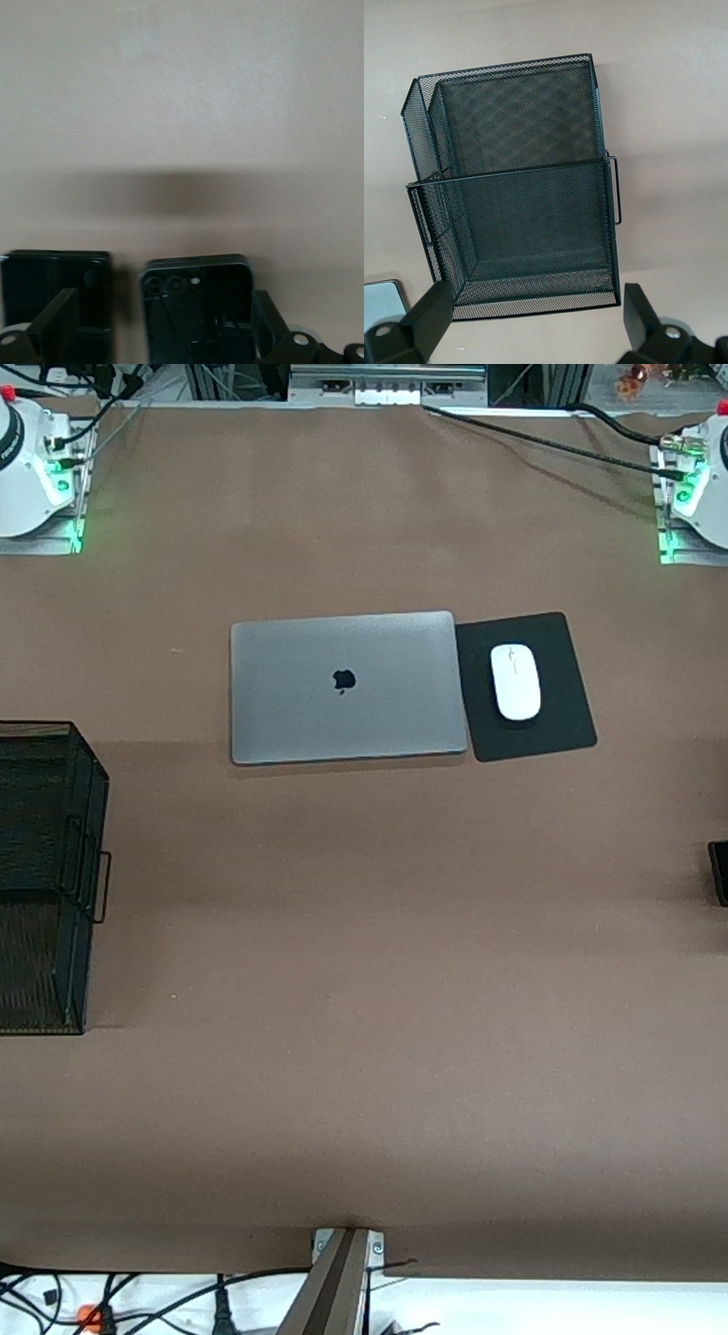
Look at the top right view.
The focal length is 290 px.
Question: Give the depth of the point at (x=474, y=98) relative to the camera.
Answer: about 19.0 inches

Question: Depth to the point at (x=658, y=169), please.
Answer: about 19.4 inches

Question: How far apart are the point at (x=674, y=73) and the point at (x=473, y=119) in real space, point to point?
Answer: about 13.1 inches

Question: Tell me how far into the scene the point at (x=674, y=73) sits, measured from the camera.
Answer: about 17.9 inches

Question: Give the 3D distance separating the point at (x=665, y=37) and the point at (x=627, y=106).
Answer: about 4.6 inches

Question: How far away does the point at (x=627, y=106) sit from the point where this was shot?
Answer: about 18.5 inches

Question: Find the distance between the point at (x=665, y=37) and the camera.
Answer: about 17.4 inches

